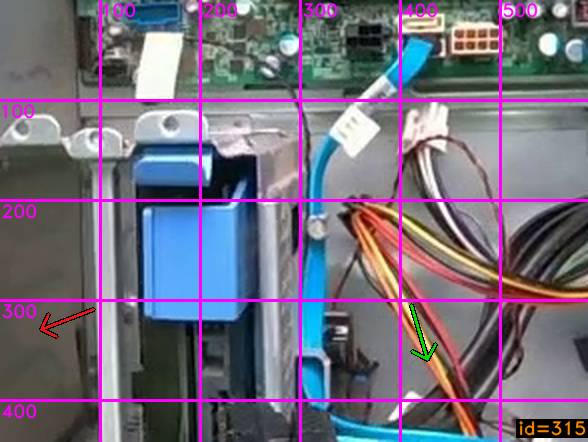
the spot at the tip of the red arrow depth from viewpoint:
30 centimetres
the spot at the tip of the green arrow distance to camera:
26 centimetres
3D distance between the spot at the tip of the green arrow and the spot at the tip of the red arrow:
14 centimetres
